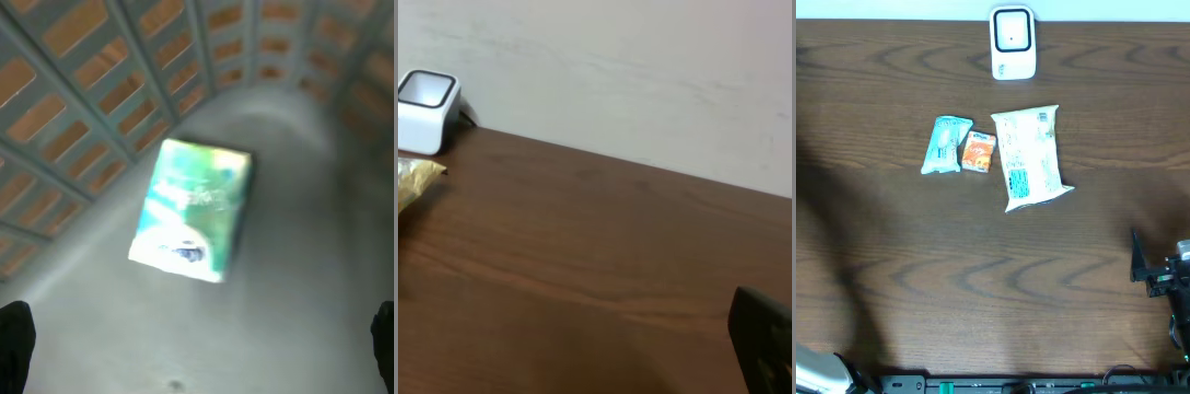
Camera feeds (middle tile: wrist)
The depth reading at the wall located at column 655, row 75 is 566 millimetres.
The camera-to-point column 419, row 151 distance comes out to 469 millimetres.
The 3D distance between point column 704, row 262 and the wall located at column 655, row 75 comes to 296 millimetres.
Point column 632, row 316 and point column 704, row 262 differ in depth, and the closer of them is point column 632, row 316.
